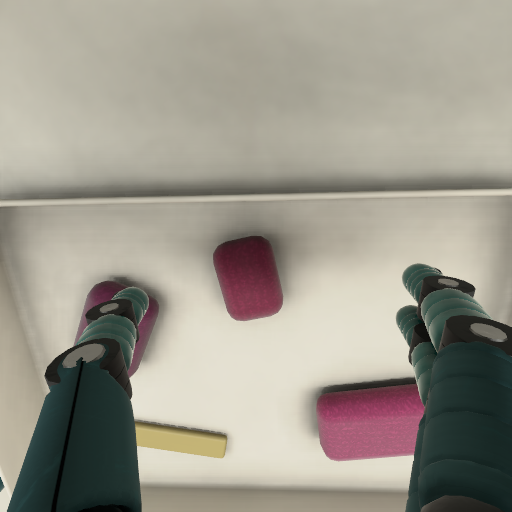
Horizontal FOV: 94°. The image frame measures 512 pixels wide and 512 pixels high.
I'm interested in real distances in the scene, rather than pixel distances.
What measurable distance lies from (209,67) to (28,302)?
265 millimetres

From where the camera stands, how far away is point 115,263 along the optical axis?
0.703ft

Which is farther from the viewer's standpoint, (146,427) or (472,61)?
(146,427)

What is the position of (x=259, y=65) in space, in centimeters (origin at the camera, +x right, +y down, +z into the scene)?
(0.3, -14.0, 17.4)

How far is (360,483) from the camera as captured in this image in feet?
0.908

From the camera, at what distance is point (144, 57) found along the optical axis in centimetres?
17.5

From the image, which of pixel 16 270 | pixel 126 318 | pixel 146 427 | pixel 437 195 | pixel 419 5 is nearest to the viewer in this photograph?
pixel 126 318

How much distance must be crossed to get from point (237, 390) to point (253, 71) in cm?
28.6

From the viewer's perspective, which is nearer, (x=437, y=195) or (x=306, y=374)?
(x=437, y=195)

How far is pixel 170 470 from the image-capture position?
0.281 m

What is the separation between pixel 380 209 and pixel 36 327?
0.340 m

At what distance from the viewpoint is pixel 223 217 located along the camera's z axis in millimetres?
200

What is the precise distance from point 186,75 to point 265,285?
169 millimetres

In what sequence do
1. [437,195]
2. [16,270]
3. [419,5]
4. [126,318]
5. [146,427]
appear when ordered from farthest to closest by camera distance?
[146,427] > [16,270] > [419,5] > [437,195] > [126,318]

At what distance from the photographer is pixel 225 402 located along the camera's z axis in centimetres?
25.2

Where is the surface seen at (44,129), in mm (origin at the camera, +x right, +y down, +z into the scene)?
(-170, -101, 190)

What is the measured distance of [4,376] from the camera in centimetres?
21.4

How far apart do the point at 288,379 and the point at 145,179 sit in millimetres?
231

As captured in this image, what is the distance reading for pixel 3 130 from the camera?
7.54 inches

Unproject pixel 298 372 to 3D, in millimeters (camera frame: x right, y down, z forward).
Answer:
(43, 117, 239)

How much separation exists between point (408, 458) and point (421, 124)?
0.339 m

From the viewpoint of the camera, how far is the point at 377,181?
0.192 meters

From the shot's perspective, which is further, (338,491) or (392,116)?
(338,491)
